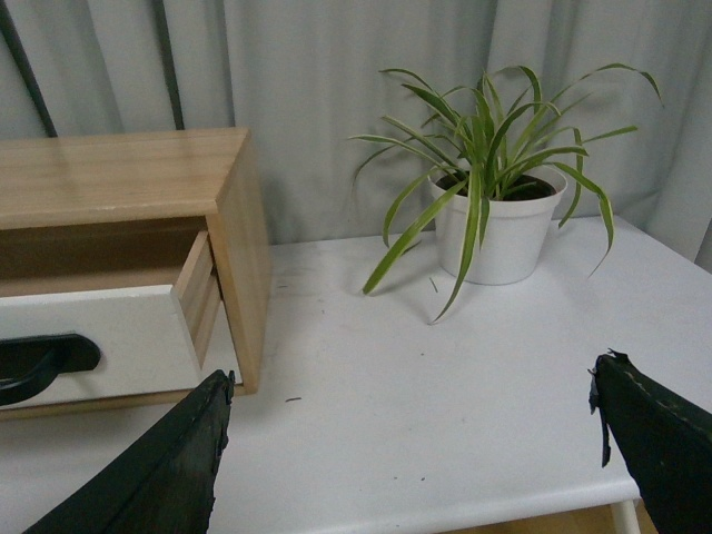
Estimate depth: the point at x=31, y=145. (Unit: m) 0.524 m.
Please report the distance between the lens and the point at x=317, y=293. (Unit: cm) 61.7 cm.
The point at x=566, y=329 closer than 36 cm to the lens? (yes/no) No.
